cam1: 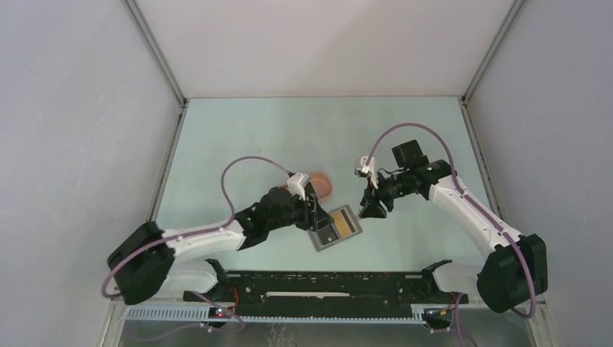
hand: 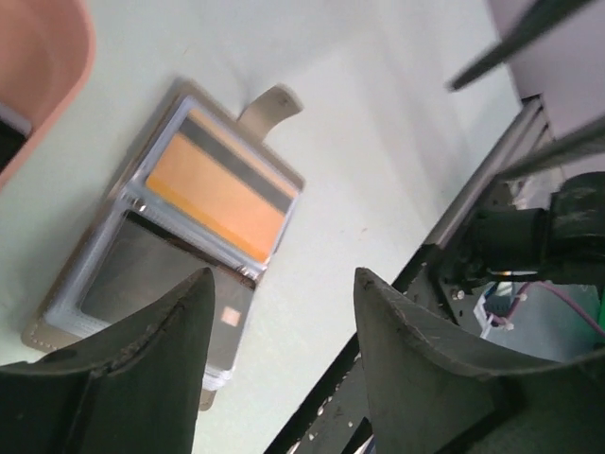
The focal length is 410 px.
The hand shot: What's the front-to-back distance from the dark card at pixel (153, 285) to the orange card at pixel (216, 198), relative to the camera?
~1.2 inches
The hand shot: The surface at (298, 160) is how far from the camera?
~11.4 inches
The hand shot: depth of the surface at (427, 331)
~3.4 inches
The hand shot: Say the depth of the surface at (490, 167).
~19.2 inches
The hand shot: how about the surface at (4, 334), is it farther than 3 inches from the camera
yes
